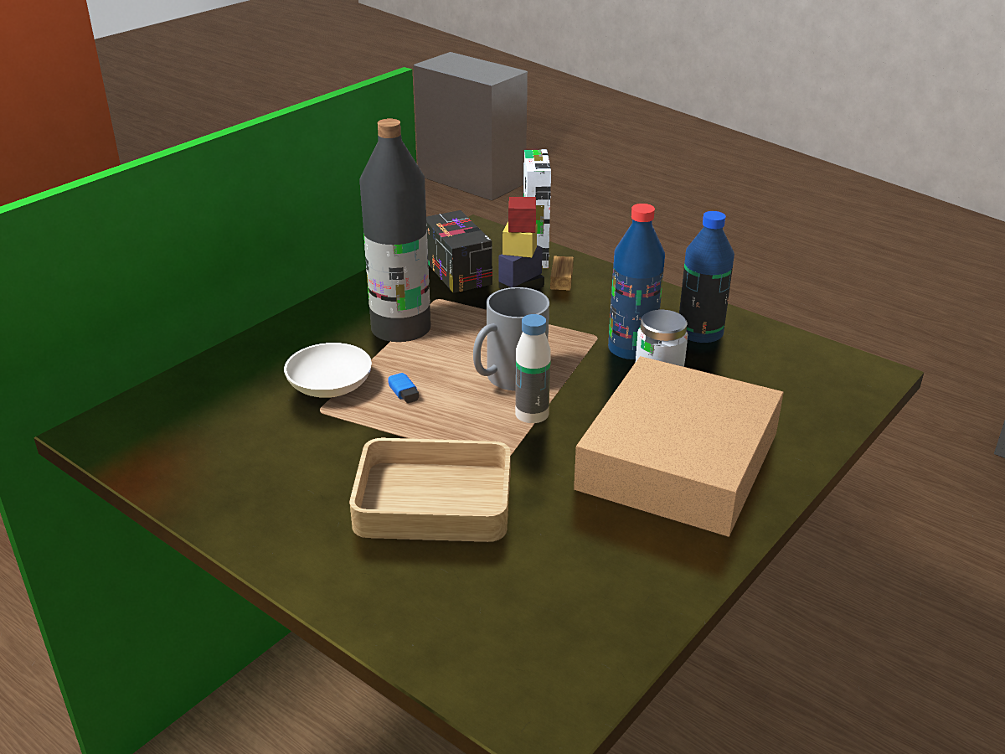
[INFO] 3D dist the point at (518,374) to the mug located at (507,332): 0.07 m
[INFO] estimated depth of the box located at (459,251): 1.62 m
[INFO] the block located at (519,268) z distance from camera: 1.62 m
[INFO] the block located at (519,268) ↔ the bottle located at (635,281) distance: 0.25 m
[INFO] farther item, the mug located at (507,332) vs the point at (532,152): The point at (532,152)
